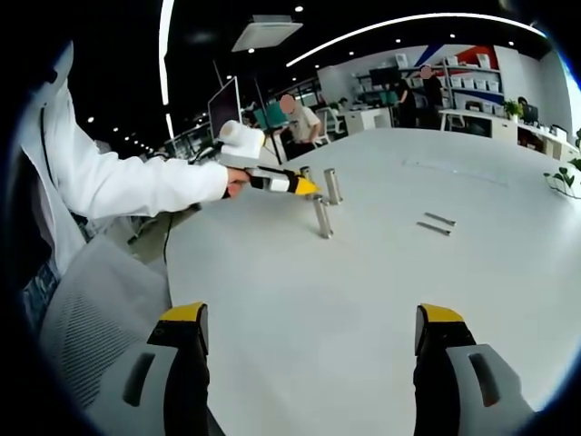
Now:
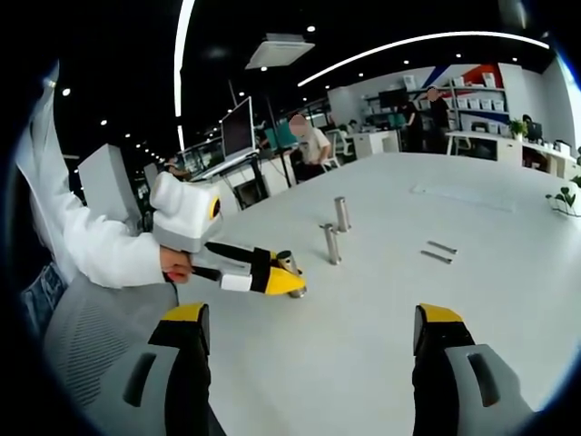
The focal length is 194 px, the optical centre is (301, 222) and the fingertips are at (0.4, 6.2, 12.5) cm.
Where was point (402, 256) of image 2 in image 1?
[398, 229]
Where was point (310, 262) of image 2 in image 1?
[300, 236]
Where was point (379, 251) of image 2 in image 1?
[373, 223]
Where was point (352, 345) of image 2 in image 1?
[349, 325]
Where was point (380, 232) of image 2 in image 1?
[373, 203]
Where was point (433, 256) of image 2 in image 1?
[430, 227]
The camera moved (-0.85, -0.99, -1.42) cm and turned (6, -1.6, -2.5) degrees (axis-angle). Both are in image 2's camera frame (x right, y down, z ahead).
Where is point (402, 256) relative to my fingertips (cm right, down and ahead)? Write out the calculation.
In image 1: (398, 229)
Lens distortion: too large to triangulate
Depth by eye ≈ 25.1 cm
Right of the camera ≈ 14.7 cm
Down from the camera ≈ 4.9 cm
Offset = (right, down, depth) - fingertips = (14.7, 4.9, 25.1) - (0.4, 6.2, 12.5) = (14.3, -1.3, 12.6) cm
If I closed now, would that point be between the fingertips? no
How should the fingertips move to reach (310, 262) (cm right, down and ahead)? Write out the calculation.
In image 1: (300, 236)
Lens distortion: small
Corrected for the turn = (300, 236) rotated by (-6, 1.6, 2.5) degrees = (304, 257)
Shift in x = 304 - 310 = -6 px, too small to triangulate
Depth by eye ≈ 30.2 cm
Right of the camera = (x - centre x) × depth / focal length = (310 - 301) × 30.2 / 194 = 1.4 cm
Down from the camera = (y - centre y) × depth / focal length = (262 - 222) × 30.2 / 194 = 6.2 cm
Offset = (right, down, depth) - fingertips = (1.4, 6.2, 30.2) - (0.4, 6.2, 12.5) = (1.0, 0.0, 17.7) cm
If I closed now, would that point be between the fingertips? no
